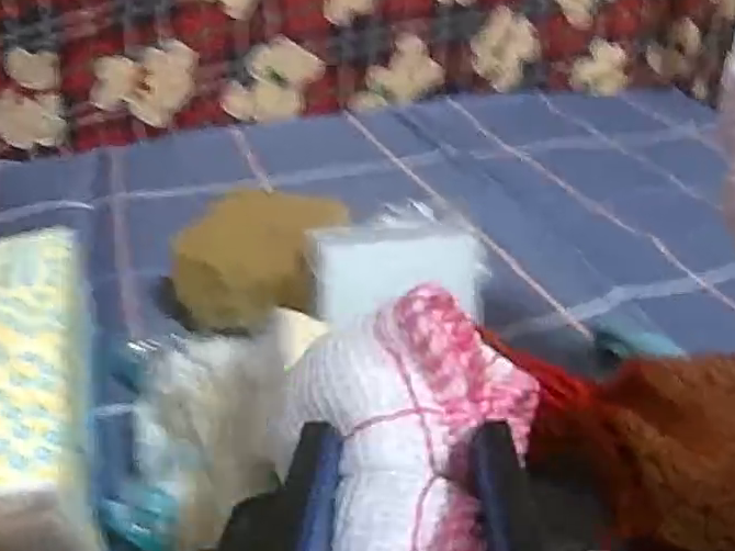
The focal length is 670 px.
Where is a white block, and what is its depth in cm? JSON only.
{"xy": [393, 270], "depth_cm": 22.9}
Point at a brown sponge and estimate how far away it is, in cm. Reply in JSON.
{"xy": [250, 259], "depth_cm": 25.0}
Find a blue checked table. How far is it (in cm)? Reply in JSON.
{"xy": [700, 226], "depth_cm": 38.2}
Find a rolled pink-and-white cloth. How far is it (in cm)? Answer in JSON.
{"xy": [387, 512], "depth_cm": 10.3}
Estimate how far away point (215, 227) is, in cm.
26.5
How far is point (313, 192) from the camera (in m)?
0.395
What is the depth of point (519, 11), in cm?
54.2
